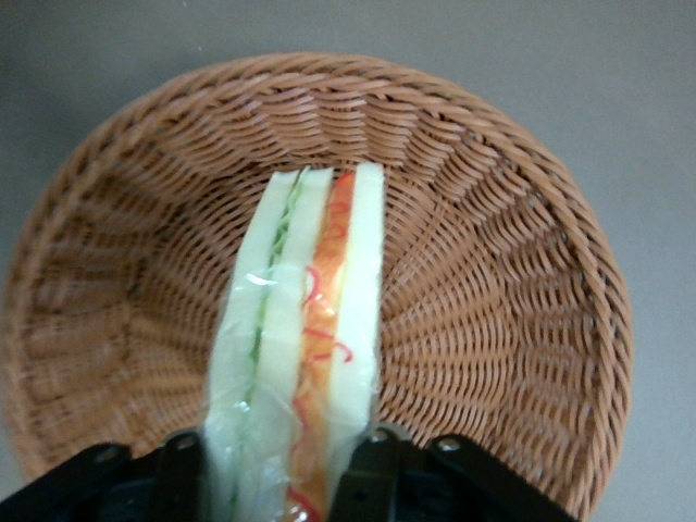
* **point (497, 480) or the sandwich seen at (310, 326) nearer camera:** point (497, 480)
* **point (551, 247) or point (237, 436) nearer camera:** point (237, 436)
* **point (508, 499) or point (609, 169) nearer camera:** point (508, 499)
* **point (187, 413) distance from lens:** 23.8cm
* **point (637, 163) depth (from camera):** 23.4cm
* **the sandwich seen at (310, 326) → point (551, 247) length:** 12.8cm
